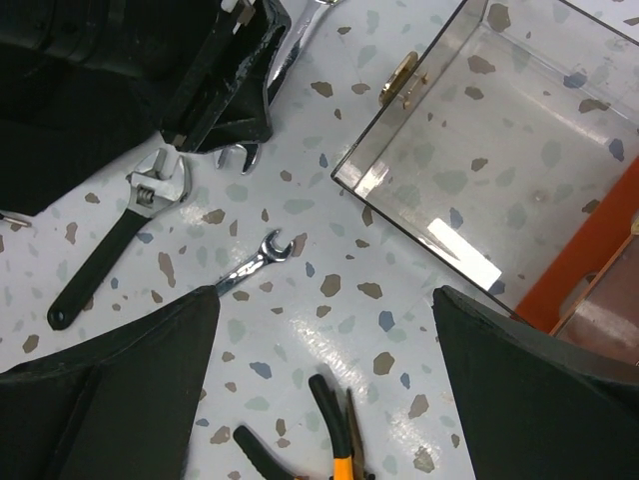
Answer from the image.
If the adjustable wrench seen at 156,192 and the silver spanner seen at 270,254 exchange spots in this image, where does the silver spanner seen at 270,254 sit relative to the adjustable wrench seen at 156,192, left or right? left
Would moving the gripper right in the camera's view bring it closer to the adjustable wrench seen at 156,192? no
